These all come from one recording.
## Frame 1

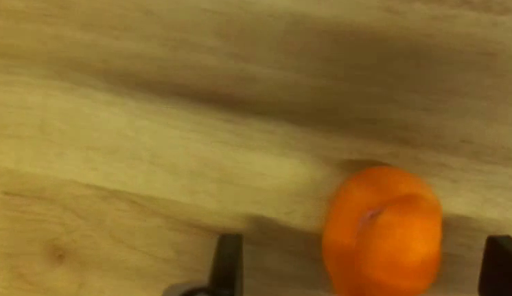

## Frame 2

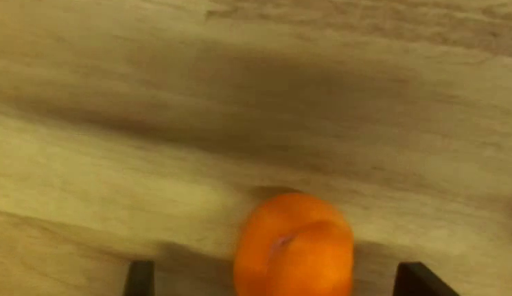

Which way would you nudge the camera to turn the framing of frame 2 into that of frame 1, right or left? left
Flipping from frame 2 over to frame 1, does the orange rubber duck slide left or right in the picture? right
